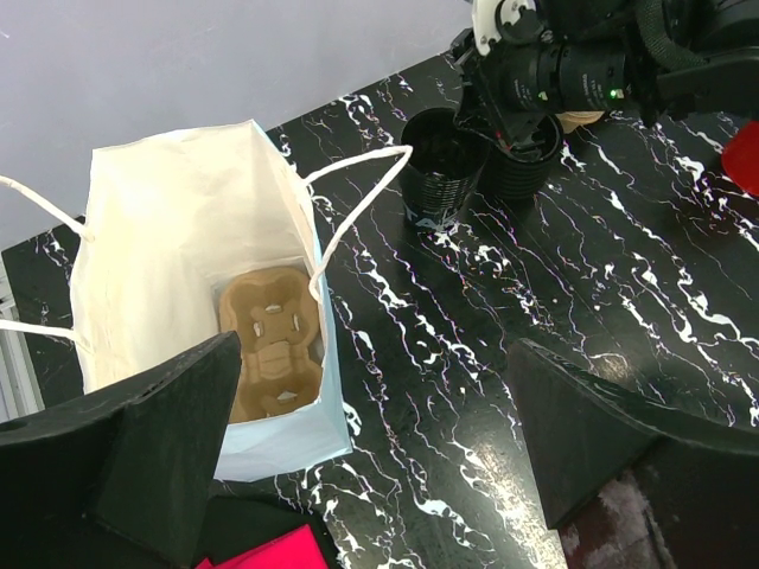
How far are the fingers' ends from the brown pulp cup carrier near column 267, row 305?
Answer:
Close to 412 mm.
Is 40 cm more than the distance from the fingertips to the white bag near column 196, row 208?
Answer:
Yes
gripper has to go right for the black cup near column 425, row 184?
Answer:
Yes
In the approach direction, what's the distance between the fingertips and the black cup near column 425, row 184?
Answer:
About 309 mm, forward only.
